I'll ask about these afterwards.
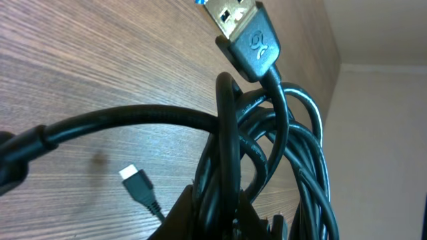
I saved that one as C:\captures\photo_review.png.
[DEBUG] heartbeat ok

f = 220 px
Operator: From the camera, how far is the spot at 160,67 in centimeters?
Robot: 22.6 centimetres
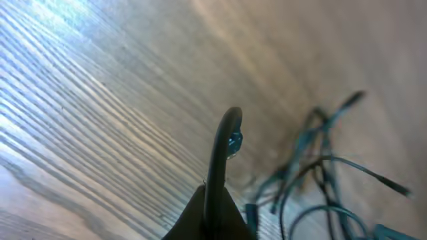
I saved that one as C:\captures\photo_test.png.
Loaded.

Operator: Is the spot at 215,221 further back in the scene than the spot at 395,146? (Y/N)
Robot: N
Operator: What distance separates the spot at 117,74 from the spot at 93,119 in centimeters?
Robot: 5.2 centimetres
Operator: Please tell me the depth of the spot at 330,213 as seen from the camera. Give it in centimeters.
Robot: 38.4 centimetres
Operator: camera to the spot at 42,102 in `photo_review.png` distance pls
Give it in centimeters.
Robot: 15.6 centimetres
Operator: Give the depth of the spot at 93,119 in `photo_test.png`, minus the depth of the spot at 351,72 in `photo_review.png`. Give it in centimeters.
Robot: -59.7 centimetres
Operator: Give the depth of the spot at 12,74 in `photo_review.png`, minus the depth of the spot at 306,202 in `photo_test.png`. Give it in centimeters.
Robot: -21.3 centimetres
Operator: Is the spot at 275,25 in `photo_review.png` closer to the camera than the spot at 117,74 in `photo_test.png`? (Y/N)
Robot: N
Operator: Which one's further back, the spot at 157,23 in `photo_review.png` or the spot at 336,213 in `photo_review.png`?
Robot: the spot at 336,213 in `photo_review.png`
